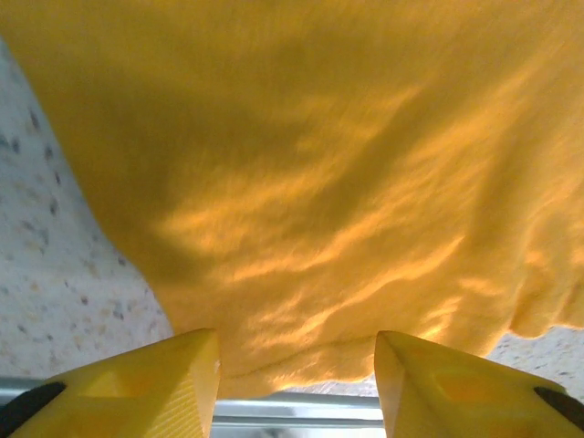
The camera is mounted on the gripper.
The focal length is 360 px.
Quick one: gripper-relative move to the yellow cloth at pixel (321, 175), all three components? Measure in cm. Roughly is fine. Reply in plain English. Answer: 1 centimetre right, 4 centimetres up and 2 centimetres forward to get there.
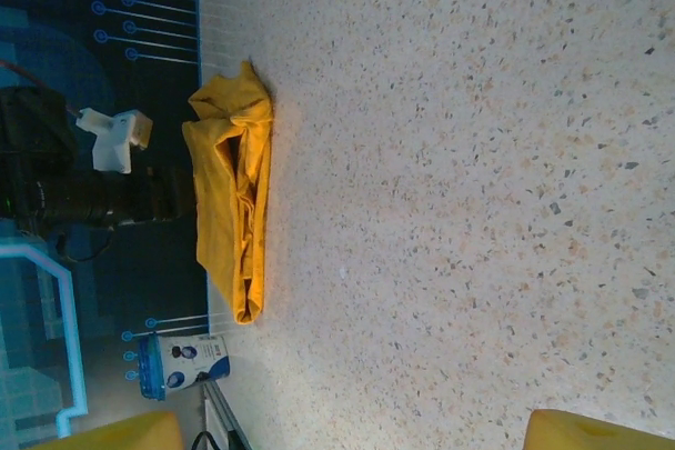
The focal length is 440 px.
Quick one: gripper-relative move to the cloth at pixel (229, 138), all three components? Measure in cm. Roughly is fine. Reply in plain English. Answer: 12 centimetres left, 0 centimetres up and 37 centimetres forward to get there.
